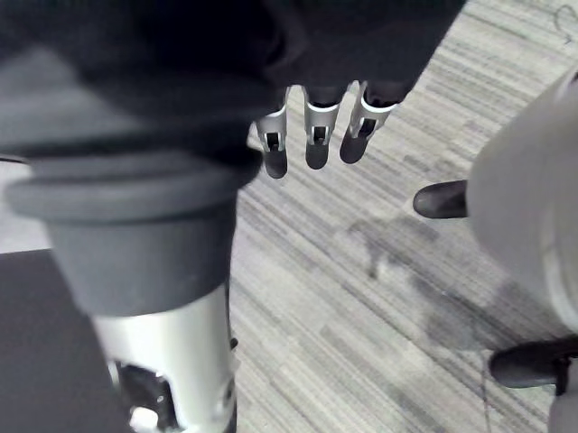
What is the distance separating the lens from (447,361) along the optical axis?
1.872ft

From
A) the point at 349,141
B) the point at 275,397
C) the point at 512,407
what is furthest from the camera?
the point at 275,397

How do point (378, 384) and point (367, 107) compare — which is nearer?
point (367, 107)

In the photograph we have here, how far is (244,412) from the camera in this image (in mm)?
778

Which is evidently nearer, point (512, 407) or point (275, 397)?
point (512, 407)

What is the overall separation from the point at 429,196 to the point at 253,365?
63.3 centimetres

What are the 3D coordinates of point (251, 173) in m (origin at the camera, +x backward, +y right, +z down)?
(-0.062, -0.007, -0.012)

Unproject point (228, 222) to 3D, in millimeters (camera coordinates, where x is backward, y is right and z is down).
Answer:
(-66, -13, -1)

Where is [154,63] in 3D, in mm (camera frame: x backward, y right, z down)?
(-41, -19, -24)

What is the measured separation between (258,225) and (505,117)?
60.3 cm

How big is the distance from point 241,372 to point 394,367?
1.376 ft

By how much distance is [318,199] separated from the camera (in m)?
0.696

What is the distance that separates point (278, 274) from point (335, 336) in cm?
20.9

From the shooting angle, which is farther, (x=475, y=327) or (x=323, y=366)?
(x=323, y=366)

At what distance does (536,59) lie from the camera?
539 millimetres

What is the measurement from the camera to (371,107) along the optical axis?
0.393 feet

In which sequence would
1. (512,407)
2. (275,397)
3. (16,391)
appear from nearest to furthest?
(16,391), (512,407), (275,397)

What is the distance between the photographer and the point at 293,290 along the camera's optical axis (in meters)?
0.718

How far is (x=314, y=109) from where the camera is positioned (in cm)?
13.2

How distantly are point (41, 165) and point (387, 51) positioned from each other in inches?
2.95

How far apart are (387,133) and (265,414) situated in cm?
80.1

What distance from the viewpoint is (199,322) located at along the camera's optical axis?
0.212ft

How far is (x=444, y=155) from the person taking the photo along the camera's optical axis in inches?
23.24
